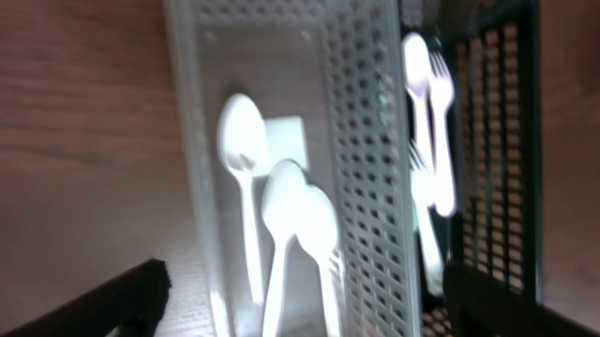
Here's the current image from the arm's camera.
Q1. Estimate the left/right move needed to align the gripper with the fork at x=441, y=80.
A1. 132 mm to the right.

Q2. How far does the white plastic spoon at x=317, y=228 sit to either side of the jaws?
A2. 14 mm to the right.

Q3. What's the camera depth reading for the white plastic spoon at x=317, y=228?
A3. Around 264 mm.

